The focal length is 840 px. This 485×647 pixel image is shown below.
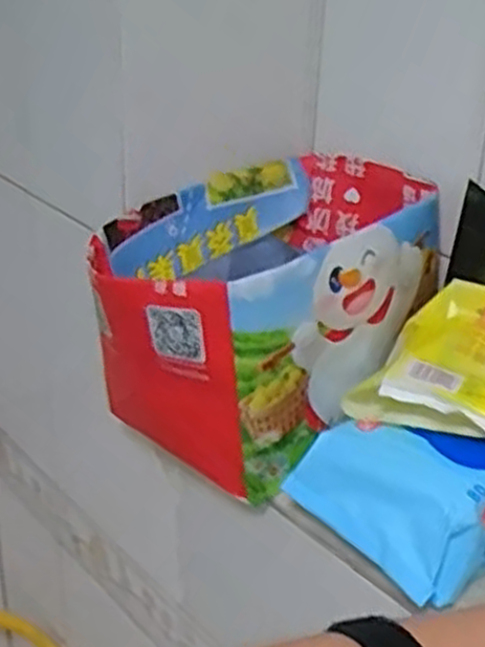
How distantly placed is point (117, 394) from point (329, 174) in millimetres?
236

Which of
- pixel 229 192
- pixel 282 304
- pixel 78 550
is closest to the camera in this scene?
pixel 282 304

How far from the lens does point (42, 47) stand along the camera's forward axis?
2.513 ft

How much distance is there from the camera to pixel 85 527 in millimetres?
810

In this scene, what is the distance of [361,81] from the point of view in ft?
2.08

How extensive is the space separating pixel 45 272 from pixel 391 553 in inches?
22.42

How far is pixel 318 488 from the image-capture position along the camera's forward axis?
0.46m

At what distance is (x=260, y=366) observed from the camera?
482mm

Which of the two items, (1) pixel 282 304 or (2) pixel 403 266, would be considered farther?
(2) pixel 403 266

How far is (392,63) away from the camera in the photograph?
60.7 cm

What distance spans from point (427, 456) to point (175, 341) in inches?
6.13

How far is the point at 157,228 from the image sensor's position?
591 mm

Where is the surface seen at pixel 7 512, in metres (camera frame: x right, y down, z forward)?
(-0.276, 0.222, 0.998)

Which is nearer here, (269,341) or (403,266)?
(269,341)

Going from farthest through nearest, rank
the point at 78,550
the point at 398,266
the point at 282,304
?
the point at 78,550 → the point at 398,266 → the point at 282,304

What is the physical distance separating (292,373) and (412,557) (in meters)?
0.13

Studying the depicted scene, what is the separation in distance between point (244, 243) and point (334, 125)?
12.3 centimetres

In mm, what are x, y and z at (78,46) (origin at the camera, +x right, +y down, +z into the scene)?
(-147, -248, 752)

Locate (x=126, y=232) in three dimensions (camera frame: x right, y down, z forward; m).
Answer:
(-0.079, -0.062, 0.569)

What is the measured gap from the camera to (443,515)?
41.9 cm

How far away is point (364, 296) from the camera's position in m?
0.52

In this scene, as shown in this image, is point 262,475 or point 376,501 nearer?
point 376,501

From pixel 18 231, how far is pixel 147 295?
1.358ft
